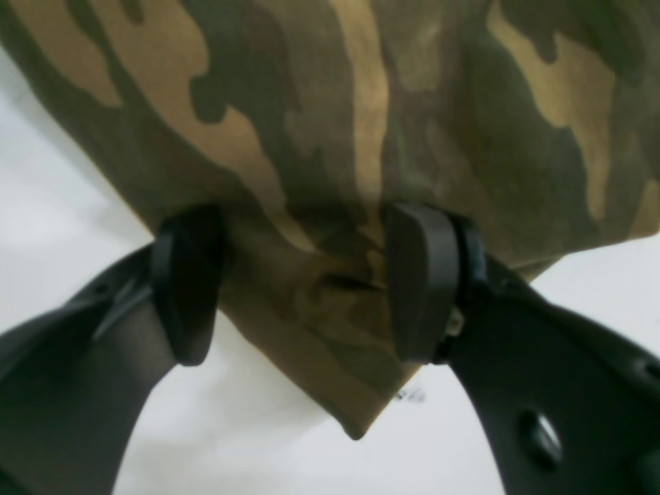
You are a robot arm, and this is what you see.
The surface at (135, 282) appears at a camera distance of 7.6 centimeters.
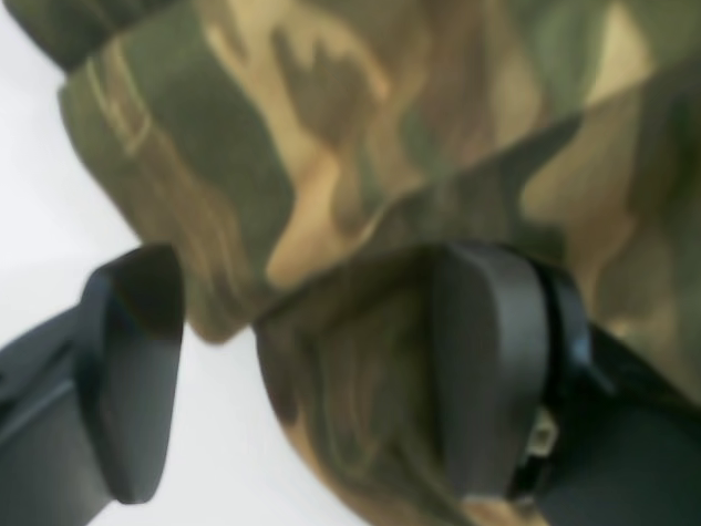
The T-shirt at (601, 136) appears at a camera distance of 11.2 centimeters.
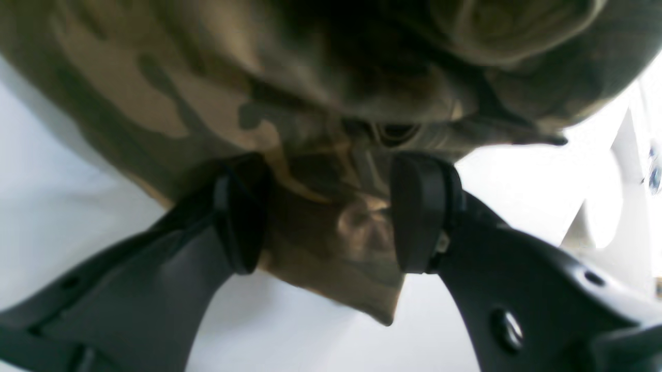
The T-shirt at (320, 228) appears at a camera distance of 10.9 centimeters.
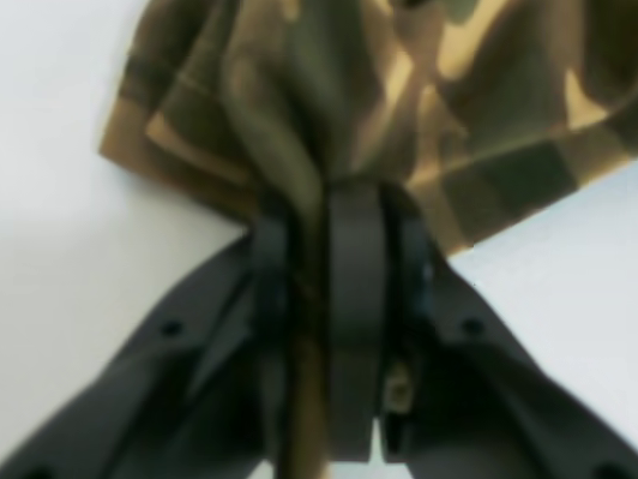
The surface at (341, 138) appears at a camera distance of 10.4 centimeters.
